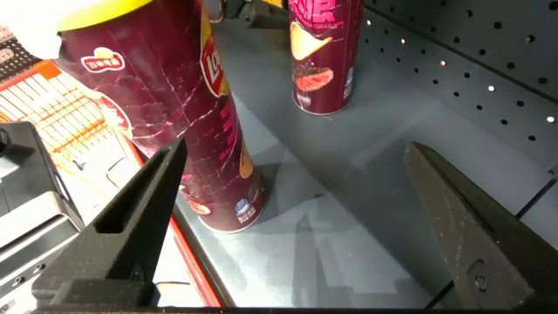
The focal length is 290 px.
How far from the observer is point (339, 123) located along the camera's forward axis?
1.059 ft

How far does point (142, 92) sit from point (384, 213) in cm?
22.7

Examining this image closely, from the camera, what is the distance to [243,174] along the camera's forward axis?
0.212 m

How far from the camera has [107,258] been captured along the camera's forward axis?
0.219ft

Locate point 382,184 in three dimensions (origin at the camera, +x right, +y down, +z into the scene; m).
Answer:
(0.103, 0.028, 0.279)

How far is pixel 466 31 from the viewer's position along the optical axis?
0.892 feet

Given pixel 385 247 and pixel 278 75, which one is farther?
pixel 278 75

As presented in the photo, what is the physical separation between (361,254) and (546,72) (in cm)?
22.2

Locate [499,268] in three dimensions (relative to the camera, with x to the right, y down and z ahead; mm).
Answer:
(55, 28, 70)

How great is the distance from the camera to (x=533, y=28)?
0.232m

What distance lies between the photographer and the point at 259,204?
0.862 ft

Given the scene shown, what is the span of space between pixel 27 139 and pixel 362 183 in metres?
0.610

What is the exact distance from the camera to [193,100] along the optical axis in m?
0.136

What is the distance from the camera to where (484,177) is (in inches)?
10.79

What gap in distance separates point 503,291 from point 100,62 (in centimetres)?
14.3

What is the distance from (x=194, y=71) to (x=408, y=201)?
0.227m

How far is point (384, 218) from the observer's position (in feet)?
0.853

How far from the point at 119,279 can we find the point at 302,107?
11.39 inches

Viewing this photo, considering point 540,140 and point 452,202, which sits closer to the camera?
point 452,202

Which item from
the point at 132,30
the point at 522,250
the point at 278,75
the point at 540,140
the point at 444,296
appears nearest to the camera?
the point at 522,250

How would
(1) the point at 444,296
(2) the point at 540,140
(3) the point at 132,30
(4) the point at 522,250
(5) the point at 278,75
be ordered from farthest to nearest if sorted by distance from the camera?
(5) the point at 278,75 > (2) the point at 540,140 > (1) the point at 444,296 > (3) the point at 132,30 > (4) the point at 522,250

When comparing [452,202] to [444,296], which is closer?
[452,202]

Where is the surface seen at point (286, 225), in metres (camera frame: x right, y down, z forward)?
(0.009, 0.064, 0.265)
